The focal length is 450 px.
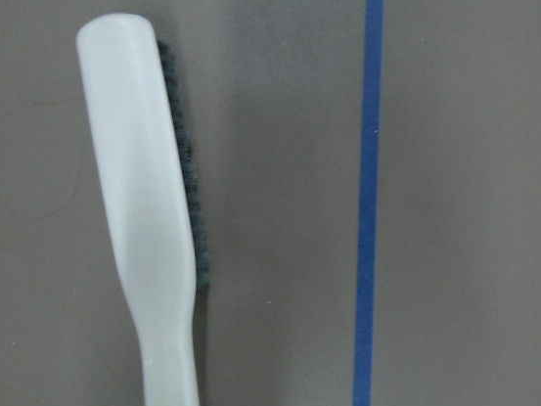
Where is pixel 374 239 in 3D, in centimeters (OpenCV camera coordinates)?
(6.0, 2.1, 26.1)

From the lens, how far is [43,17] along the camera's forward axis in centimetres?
26.7

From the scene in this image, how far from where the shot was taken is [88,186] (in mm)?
265

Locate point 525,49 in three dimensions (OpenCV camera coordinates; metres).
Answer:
(0.146, -0.088, 0.261)

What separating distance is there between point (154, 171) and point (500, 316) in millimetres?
207

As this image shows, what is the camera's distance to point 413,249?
26.0cm

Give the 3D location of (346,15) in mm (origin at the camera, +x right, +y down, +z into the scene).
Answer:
(44, -109, 263)

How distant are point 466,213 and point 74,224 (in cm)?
22.7

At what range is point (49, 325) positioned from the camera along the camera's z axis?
265 mm

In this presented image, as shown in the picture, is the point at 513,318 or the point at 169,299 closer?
the point at 169,299

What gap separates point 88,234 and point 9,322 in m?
0.071

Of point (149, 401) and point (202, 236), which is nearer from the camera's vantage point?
point (149, 401)

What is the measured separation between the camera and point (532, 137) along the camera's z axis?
0.260 meters

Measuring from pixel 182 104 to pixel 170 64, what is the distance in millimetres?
24

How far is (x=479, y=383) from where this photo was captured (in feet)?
0.848

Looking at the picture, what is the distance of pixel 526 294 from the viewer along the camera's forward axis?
10.18 inches

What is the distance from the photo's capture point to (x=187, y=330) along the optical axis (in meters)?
0.217

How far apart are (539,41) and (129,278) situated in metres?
0.259

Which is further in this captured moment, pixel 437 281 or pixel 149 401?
pixel 437 281

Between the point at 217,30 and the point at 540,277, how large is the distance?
0.766 ft

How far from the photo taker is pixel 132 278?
210 mm
